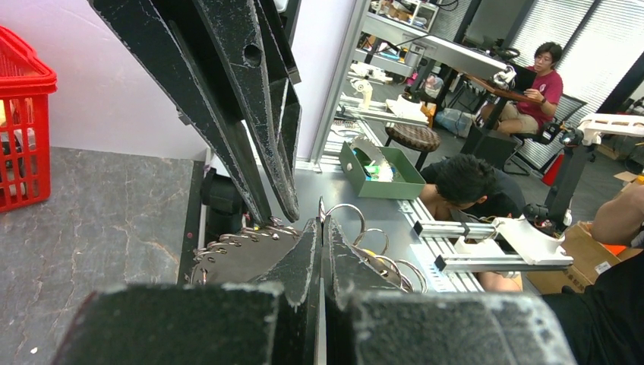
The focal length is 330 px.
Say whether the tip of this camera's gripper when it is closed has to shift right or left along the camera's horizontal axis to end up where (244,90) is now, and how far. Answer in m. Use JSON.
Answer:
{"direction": "left", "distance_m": 0.035}

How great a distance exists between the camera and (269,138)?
0.155 m

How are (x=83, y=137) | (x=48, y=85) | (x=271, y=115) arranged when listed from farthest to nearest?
1. (x=83, y=137)
2. (x=48, y=85)
3. (x=271, y=115)

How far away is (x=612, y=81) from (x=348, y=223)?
12.805 ft

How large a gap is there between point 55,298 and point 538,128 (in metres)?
3.683

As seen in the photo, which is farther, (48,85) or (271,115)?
(48,85)

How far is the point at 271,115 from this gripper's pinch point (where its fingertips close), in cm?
5.7

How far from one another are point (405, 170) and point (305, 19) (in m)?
0.512

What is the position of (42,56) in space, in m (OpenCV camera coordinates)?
(-0.572, -0.254, 0.653)

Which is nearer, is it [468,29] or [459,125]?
[459,125]

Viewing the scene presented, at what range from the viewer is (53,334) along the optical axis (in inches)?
16.52

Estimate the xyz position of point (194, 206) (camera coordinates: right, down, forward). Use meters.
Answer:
(-0.277, 0.049, 0.684)

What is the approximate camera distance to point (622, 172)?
3845 millimetres

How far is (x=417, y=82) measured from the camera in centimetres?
146.3

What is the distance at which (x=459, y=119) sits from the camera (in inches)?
156.61

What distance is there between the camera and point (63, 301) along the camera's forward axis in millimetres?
456

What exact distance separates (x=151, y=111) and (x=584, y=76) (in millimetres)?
4266

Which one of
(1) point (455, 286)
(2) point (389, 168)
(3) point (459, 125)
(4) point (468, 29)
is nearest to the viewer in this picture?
(1) point (455, 286)

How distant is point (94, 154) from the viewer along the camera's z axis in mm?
725

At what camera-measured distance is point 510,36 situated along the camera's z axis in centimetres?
416.8

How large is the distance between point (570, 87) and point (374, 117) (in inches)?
132.92

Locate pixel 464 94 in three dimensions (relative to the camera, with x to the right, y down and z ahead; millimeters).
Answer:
(1738, -1123, 4141)

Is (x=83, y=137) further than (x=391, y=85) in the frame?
No

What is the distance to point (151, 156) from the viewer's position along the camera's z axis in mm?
818

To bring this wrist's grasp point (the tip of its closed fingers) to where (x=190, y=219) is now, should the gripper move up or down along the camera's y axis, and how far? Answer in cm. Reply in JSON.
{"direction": "down", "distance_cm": 5.3}

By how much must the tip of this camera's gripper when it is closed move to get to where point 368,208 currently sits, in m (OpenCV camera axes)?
(0.109, 0.047, 0.701)

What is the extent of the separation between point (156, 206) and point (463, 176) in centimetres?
89.0
